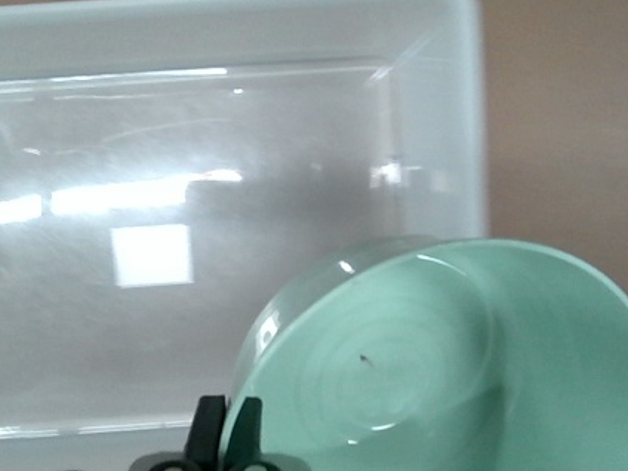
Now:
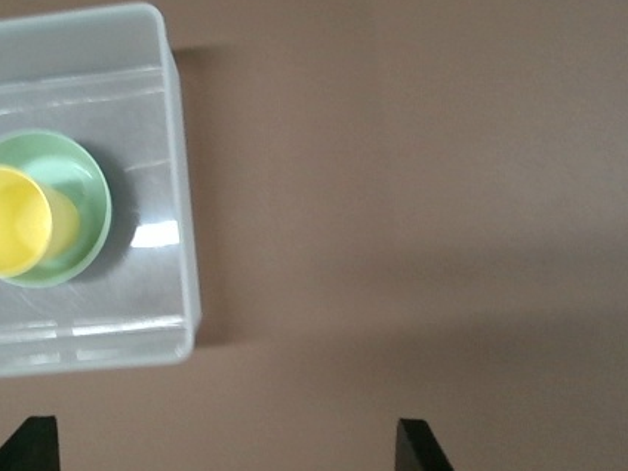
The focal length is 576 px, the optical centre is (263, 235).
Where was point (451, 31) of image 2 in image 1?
out of view
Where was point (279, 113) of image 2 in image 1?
[522, 131]
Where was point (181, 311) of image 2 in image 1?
hidden
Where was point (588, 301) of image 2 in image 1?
out of view
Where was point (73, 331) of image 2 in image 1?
hidden
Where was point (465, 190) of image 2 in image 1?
out of view
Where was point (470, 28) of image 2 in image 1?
out of view
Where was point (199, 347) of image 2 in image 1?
hidden
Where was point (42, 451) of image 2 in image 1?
on the gripper
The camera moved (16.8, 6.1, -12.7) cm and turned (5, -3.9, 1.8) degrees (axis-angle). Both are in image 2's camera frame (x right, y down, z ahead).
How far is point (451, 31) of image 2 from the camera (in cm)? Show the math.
Match in image 1: out of view, so can't triangulate
Depth by eye ~ 46.5 cm
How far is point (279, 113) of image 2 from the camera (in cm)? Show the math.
Match in image 1: (522, 131)
Lens distortion: small
Corrected for the turn = (522, 131) rotated by (-5, 3.9, -1.8) degrees = (564, 171)
Disparity in x = 564 - 279 = 285 px
Pixels from centre = 564 - 263 = 301 px
Depth = (focal length * move right - pixels from centre * move ahead) / disparity = (576 * 16.8 - 301 * (-12.7)) / 285 = (9676.8 - (-3822.7)) / 285 = 13499.5 / 285 = 47.4 cm
